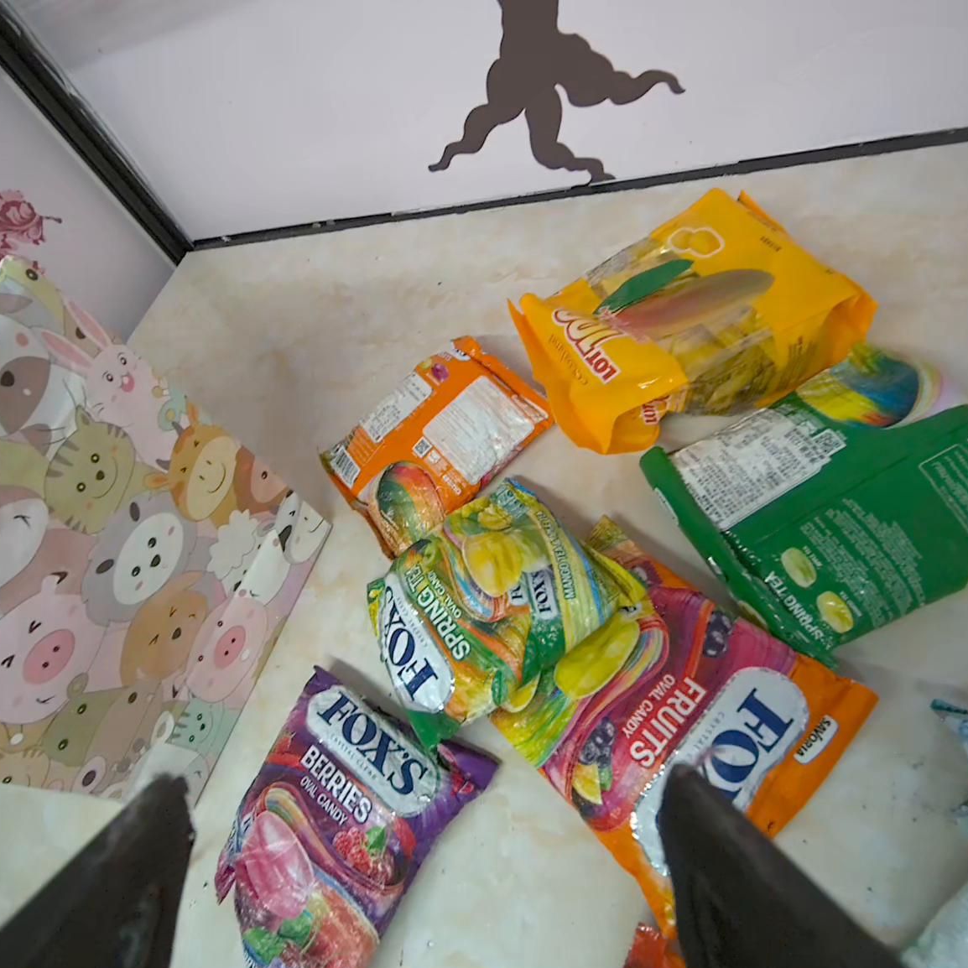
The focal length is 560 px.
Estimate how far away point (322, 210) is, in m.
0.728
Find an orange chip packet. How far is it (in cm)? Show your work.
Location: (463, 413)
Opposite edges: (359, 510), (511, 370)
Apparent size = sqrt((511 - 359)^2 + (510 - 370)^2) = 207 px
Real size: about 15.0 cm
Distance = focal length * real size / apparent size = 560 * 15.0 / 207 = 40.6 cm
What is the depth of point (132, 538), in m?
0.302
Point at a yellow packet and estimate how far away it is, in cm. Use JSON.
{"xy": [709, 316], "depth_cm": 32.3}
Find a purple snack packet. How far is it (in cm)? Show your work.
Location: (351, 802)
Opposite edges: (240, 806), (403, 894)
Apparent size = sqrt((403 - 240)^2 + (894 - 806)^2) = 185 px
Real size: about 10.3 cm
Distance = focal length * real size / apparent size = 560 * 10.3 / 185 = 31.2 cm
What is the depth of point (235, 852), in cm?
31.0
